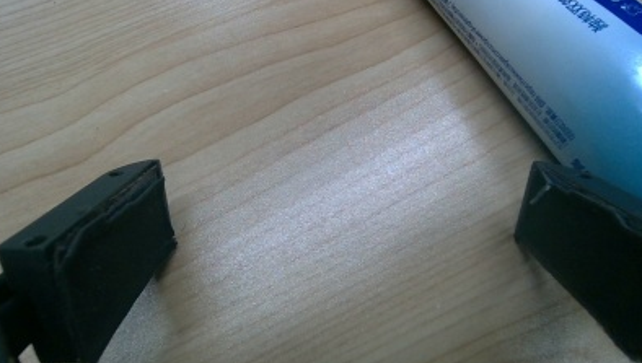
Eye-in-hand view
The z-distance from the camera to the toothpaste tube at column 562, row 57 is 91 mm.
Pixel column 269, row 184 sits 104 mm from the camera.
The camera is separated from pixel column 160, row 341 by 89 mm.
The camera sees pixel column 167, row 235 at a depth of 89 mm.
Pixel column 336, row 324 sits 91 mm from the camera.
The segment joining pixel column 167, row 235 and the toothpaste tube at column 562, row 57 has a length of 112 mm.
